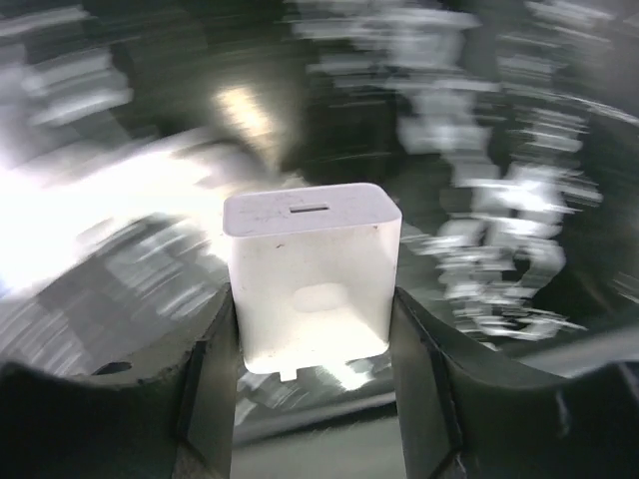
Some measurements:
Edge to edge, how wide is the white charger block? 50 mm
